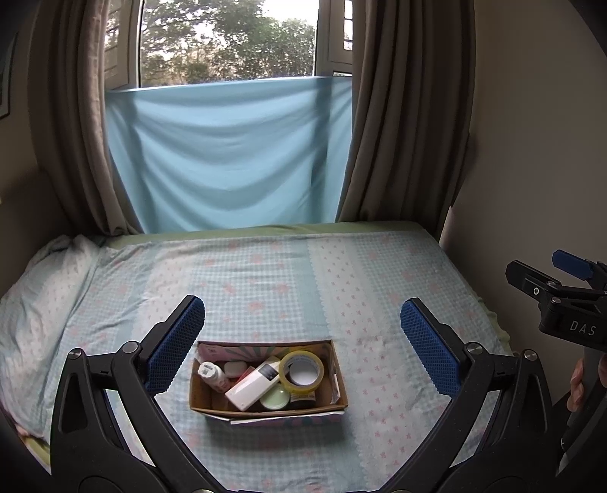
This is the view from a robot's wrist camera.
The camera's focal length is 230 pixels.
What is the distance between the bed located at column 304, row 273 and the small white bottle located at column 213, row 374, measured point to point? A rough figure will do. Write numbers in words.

forty-six centimetres

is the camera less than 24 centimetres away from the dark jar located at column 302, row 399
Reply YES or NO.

NO

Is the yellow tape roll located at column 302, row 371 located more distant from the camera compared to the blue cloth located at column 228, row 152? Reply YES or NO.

NO

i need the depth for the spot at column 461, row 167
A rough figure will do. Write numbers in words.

eighty-seven centimetres

